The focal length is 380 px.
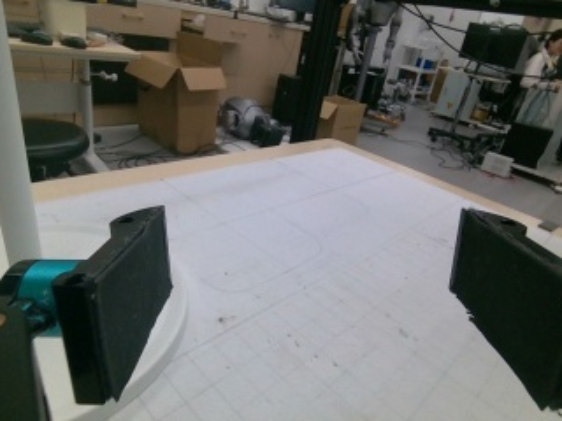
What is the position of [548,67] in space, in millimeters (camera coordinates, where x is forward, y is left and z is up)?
(3363, -2351, 1258)

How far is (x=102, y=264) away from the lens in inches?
2.71

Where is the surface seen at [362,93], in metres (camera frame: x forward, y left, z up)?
(3.800, -0.809, 1.162)

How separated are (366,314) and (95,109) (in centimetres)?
263.0

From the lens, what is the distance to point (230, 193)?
0.49m

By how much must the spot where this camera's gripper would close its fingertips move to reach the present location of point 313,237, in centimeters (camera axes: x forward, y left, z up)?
(31.0, -2.8, -2.3)

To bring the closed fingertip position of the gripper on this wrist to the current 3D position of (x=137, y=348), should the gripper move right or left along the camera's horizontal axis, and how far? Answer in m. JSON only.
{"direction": "left", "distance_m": 0.037}

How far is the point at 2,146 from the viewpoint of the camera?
0.663 ft

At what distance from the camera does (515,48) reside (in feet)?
10.88

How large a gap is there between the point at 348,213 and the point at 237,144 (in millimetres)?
2174

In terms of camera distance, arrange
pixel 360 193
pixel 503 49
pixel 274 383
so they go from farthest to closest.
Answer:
pixel 503 49 > pixel 360 193 > pixel 274 383

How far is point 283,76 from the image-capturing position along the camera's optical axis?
10.666ft

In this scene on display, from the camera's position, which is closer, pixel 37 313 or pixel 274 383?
pixel 37 313

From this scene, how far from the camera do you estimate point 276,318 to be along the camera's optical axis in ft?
0.99

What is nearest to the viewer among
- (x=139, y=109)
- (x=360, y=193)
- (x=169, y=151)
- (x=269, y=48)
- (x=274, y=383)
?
(x=274, y=383)

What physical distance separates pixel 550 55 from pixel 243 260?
4093mm

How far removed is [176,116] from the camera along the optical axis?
7.323 ft

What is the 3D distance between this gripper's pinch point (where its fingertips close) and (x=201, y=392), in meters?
0.17

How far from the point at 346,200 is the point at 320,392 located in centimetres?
32.1

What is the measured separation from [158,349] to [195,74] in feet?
6.93

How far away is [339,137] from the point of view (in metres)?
2.83

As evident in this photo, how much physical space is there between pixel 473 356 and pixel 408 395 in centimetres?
7.9

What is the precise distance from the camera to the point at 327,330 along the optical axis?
0.978 ft

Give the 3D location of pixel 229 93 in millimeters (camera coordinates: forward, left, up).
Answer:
(2984, 408, 917)

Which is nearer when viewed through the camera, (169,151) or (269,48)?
(169,151)

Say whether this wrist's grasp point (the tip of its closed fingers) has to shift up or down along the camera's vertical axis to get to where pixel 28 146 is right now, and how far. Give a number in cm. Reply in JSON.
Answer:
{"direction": "up", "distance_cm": 18.5}

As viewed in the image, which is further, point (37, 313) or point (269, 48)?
point (269, 48)
